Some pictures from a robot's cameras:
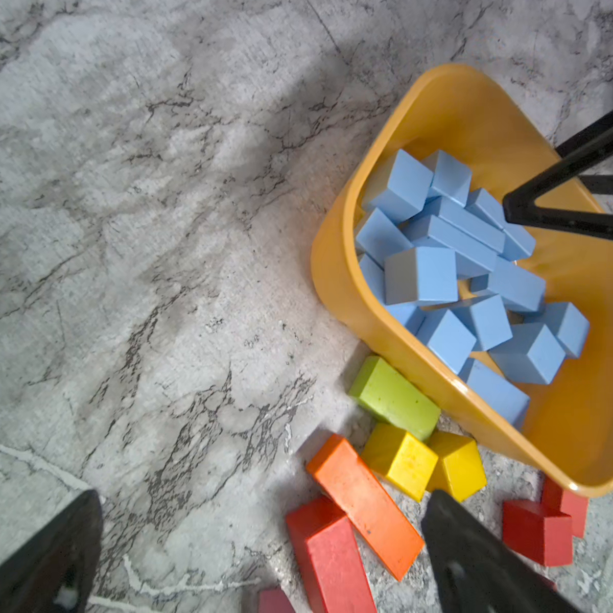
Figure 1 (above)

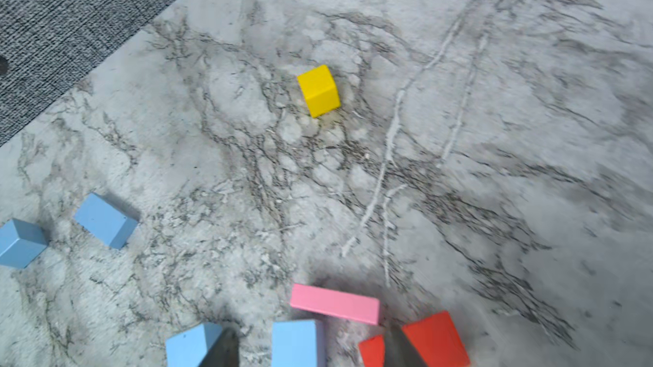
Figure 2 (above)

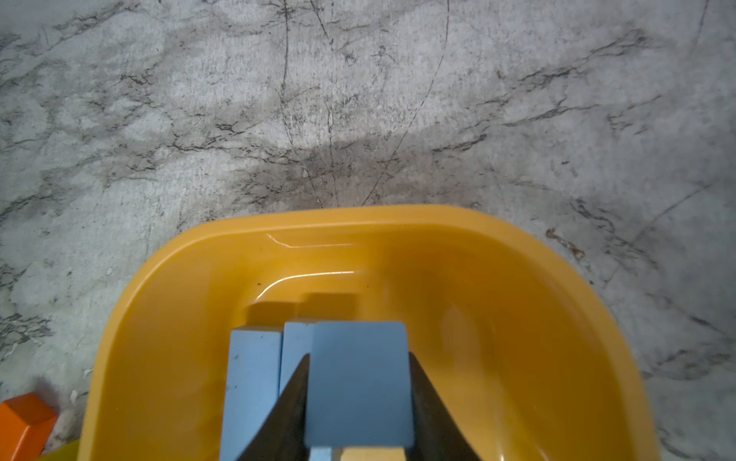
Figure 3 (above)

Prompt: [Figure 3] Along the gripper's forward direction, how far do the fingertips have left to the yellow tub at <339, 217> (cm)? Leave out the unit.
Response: 1.2

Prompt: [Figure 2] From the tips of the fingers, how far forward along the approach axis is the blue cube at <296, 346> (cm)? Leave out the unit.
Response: 7.9

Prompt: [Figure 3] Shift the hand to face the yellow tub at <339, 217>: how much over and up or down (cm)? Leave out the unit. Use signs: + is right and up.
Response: [-0.7, +5.2]

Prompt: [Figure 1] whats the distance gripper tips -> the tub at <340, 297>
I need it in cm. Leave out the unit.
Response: 11.9

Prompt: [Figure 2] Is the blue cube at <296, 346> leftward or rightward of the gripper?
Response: left

